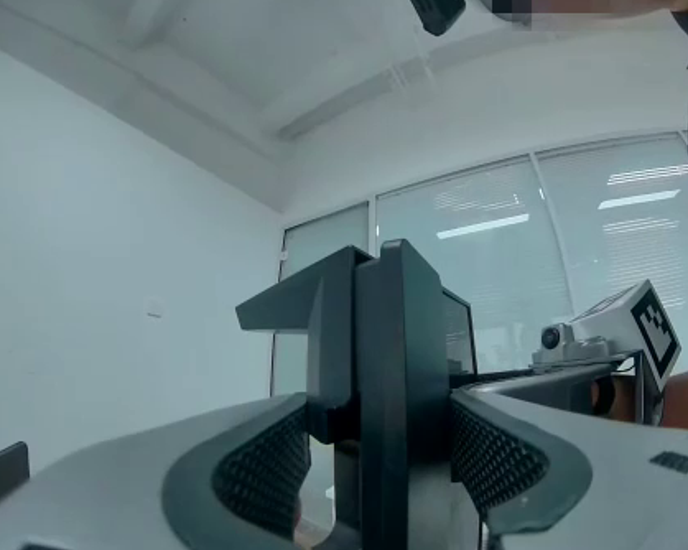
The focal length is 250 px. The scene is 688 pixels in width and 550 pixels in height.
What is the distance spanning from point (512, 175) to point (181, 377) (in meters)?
2.38

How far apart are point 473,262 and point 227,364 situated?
1757 mm

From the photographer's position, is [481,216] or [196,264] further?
[196,264]

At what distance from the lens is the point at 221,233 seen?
1.81 metres

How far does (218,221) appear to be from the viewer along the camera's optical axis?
1.80 meters

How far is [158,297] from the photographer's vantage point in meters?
1.40

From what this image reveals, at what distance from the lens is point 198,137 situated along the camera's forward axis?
5.995 feet

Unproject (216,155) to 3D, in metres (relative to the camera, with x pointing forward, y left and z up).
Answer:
(1.959, 1.126, 1.020)

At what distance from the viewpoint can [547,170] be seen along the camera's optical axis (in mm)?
1068

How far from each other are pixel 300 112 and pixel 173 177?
4.204 ft

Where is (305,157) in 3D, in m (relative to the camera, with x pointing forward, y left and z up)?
(2.401, 0.413, 1.193)

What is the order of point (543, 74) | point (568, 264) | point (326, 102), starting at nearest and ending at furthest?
point (568, 264) < point (543, 74) < point (326, 102)

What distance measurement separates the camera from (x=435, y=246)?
4.575 feet

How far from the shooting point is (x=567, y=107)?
1.02 m

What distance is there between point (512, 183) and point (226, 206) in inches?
79.06

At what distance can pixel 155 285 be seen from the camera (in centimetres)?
139.2

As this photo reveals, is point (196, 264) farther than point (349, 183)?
No

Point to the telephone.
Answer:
(390, 394)
